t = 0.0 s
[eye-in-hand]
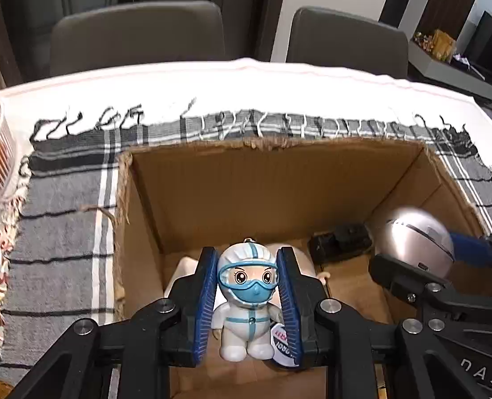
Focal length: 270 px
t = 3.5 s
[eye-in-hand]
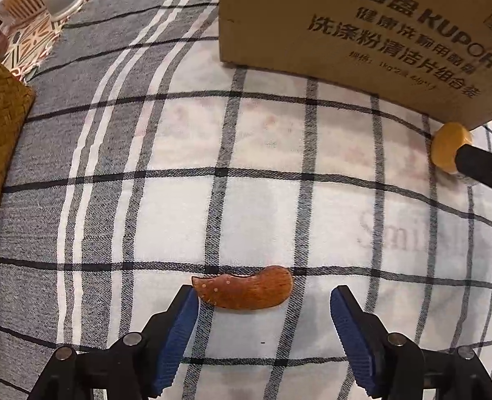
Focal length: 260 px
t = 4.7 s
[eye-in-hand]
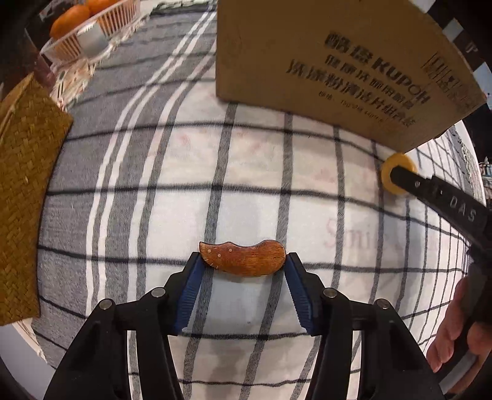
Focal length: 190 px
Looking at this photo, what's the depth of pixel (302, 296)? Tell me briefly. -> Pixel (302, 296) lies at roughly 7.7 centimetres from the camera.
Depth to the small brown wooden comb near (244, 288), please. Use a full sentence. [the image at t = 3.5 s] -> The range from the camera to the small brown wooden comb near (244, 288) is 12.9 centimetres.
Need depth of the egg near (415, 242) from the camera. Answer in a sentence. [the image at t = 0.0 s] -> The camera's distance to the egg near (415, 242) comes out to 13.4 centimetres.
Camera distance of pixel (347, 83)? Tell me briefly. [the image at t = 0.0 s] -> The camera sees pixel (347, 83) at a depth of 50.6 centimetres.
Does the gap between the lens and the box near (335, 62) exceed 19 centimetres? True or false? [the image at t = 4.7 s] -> false
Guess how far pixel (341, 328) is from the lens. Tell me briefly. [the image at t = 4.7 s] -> The range from the camera to pixel (341, 328) is 5.2 centimetres.
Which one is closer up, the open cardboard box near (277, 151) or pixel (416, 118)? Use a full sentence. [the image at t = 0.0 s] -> Depth-wise, of the open cardboard box near (277, 151) and pixel (416, 118), the nearer is the open cardboard box near (277, 151).
